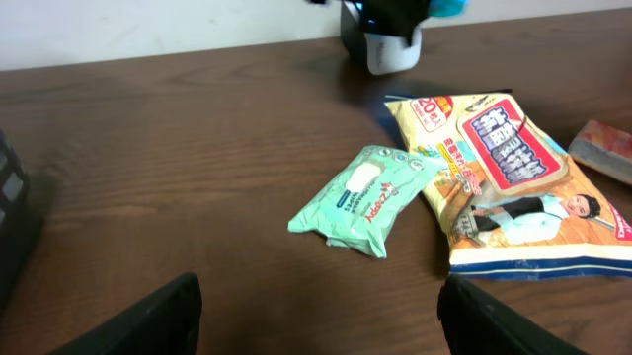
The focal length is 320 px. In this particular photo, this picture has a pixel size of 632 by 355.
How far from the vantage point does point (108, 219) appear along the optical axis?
273 millimetres

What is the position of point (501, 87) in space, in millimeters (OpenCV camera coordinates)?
(257, -128, 446)

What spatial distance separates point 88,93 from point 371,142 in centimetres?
38.2

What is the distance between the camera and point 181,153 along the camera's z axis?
1.103ft

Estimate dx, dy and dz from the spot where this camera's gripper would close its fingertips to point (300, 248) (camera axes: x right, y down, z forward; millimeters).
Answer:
(-13, 22, 158)

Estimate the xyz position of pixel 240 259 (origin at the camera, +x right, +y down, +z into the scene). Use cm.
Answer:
(-6.0, 6.3, 24.6)

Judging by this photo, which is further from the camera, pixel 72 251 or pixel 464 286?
pixel 72 251

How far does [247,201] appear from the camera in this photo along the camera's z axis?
0.289m

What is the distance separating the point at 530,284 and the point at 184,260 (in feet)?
0.846

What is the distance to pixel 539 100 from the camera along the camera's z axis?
16.53 inches

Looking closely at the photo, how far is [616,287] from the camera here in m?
0.230

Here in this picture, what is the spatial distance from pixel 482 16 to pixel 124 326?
2.497 feet

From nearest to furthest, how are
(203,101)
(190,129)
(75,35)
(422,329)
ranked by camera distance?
(422,329)
(190,129)
(203,101)
(75,35)

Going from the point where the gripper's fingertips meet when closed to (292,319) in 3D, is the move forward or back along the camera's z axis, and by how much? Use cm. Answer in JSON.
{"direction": "forward", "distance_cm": 11.8}

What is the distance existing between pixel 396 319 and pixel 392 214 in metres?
0.073

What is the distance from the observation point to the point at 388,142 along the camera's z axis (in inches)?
13.89

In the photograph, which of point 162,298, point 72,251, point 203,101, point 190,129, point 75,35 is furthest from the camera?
point 75,35

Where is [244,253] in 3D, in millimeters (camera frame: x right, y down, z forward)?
(-57, 59, 249)

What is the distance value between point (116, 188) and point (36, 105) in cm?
22.3

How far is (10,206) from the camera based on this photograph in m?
0.221

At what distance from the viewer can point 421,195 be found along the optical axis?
0.294 metres

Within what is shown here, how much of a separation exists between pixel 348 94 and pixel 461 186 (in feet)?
0.707

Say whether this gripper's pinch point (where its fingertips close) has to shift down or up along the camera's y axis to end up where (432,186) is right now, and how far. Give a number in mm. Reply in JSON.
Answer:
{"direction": "up", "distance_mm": 26}

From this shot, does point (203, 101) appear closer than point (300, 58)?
Yes

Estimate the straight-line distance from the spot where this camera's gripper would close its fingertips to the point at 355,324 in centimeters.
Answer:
13.4

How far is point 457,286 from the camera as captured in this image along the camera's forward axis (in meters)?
0.084
